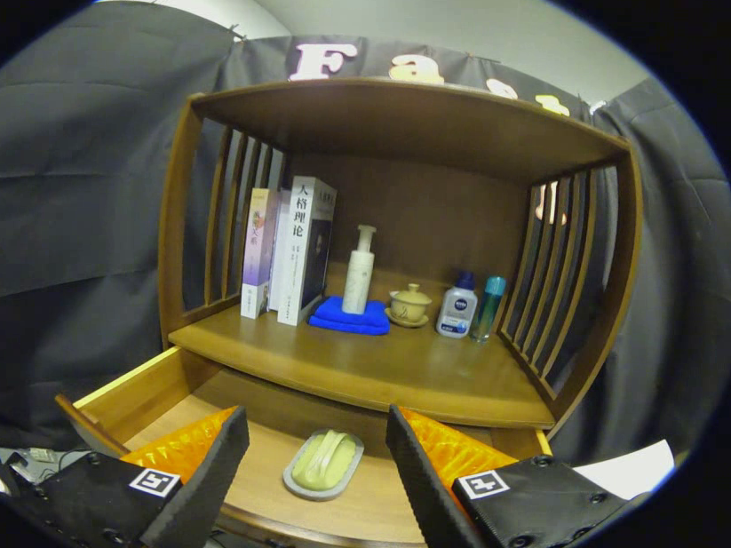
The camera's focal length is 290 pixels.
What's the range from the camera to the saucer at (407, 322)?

~51.9 cm

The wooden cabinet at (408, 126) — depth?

~37.0 cm

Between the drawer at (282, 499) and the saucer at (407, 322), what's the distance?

~38.9 cm

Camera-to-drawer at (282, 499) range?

~20.3 cm

